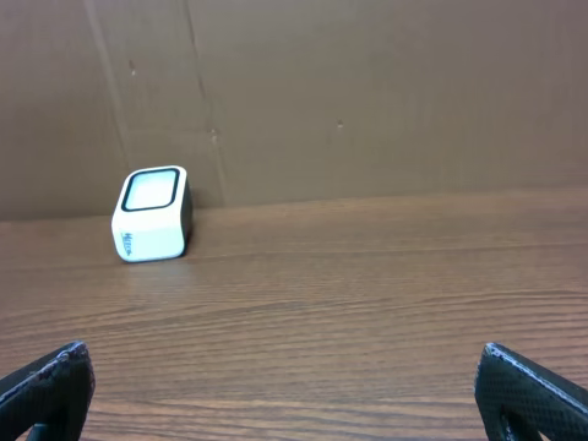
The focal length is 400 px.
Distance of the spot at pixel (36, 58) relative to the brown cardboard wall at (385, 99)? 514 mm.
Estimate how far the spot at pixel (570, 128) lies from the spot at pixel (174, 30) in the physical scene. 564 mm.
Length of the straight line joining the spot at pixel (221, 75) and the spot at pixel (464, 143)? 364 mm.
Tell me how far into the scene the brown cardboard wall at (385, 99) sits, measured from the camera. 560 mm.
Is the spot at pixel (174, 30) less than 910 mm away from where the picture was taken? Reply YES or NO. YES.
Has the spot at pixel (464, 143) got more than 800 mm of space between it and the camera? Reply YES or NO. NO.
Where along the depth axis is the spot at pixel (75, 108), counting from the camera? 600 mm.
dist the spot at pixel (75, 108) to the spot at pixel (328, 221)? 426 mm.
